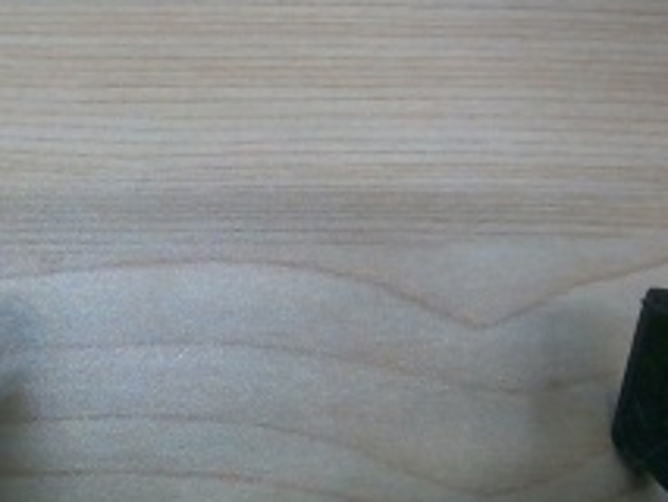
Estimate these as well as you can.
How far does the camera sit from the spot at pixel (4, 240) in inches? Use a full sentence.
From the lens, the spot at pixel (4, 240) is about 5.4 inches away.
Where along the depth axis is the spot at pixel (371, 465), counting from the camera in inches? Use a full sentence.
The spot at pixel (371, 465) appears at a camera distance of 5.2 inches.
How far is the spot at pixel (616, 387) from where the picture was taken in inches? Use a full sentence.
The spot at pixel (616, 387) lies at roughly 5.8 inches from the camera.
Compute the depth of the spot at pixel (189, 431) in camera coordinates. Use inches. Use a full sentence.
The spot at pixel (189, 431) sits 5.0 inches from the camera.
